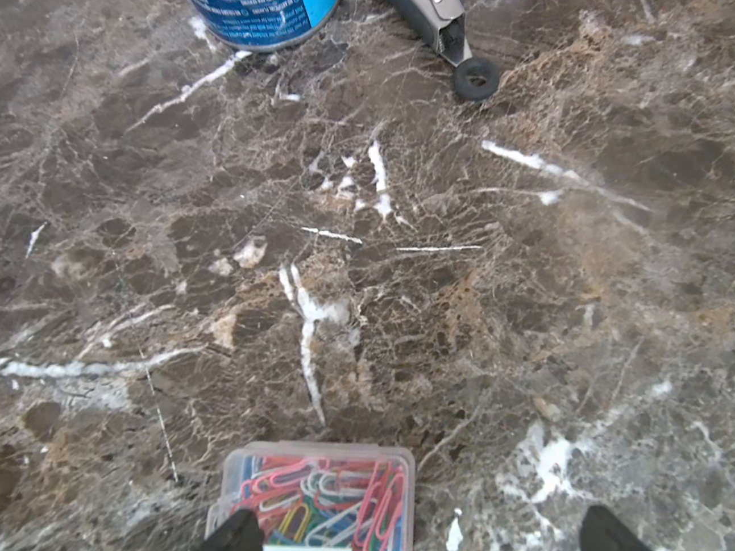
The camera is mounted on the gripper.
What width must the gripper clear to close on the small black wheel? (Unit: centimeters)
2.3
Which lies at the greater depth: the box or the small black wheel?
small black wheel
